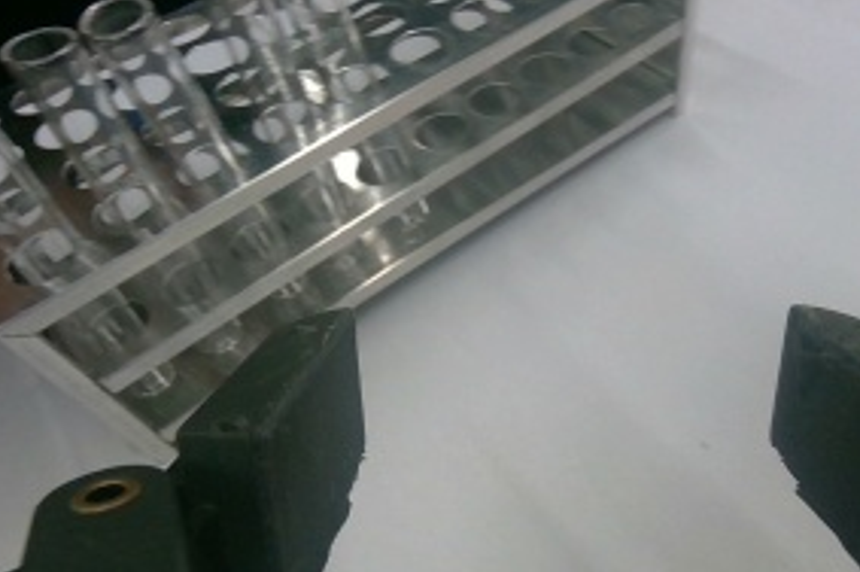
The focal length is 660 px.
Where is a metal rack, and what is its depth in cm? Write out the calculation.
Position in the image: (521, 95)
Edge pixels: (0, 337), (683, 48)
Apparent size = sqrt((683 - 0)^2 + (337 - 48)^2) = 742 px
Physical size: about 24.2 cm
Depth = focal length * physical size / apparent size = 660 * 24.2 / 742 = 21.5 cm
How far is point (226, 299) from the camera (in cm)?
19.0
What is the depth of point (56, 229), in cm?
15.6
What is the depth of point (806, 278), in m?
0.226
